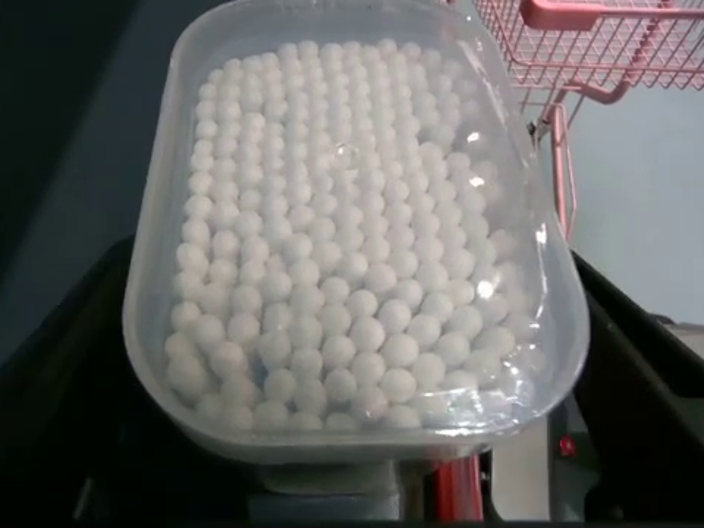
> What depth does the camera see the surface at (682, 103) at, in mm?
1458 millimetres.
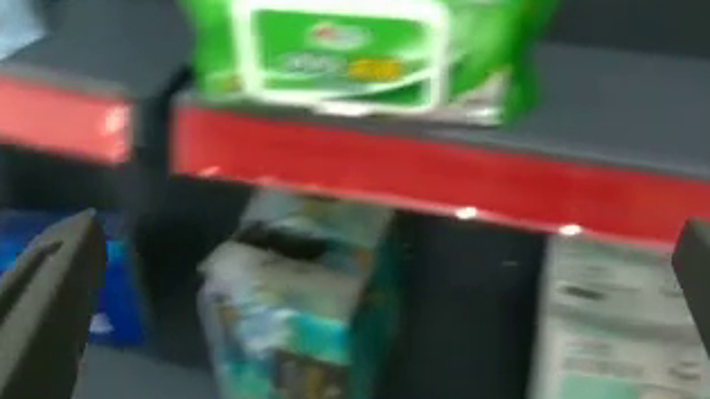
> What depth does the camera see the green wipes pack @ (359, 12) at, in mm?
401 millimetres.
